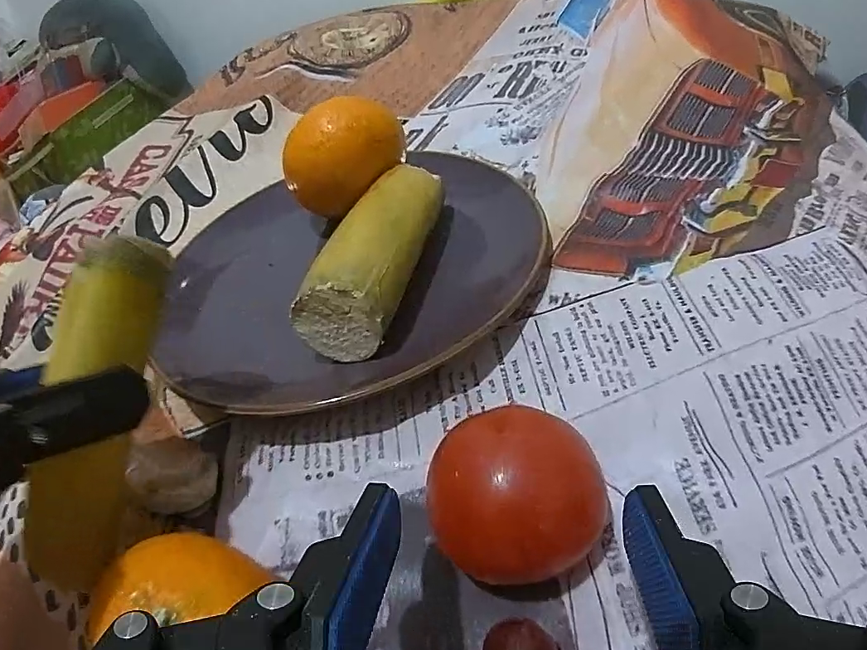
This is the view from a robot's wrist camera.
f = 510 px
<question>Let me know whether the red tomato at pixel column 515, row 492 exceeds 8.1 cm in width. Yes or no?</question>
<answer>no</answer>
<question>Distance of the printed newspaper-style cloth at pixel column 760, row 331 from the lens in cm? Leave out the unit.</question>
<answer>17.7</answer>
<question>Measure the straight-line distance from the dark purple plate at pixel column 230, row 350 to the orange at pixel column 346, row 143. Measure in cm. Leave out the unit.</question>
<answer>11.0</answer>
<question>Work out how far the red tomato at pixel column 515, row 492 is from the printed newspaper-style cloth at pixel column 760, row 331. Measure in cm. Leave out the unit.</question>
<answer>11.9</answer>
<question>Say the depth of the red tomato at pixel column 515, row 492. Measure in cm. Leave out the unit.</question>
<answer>11.7</answer>
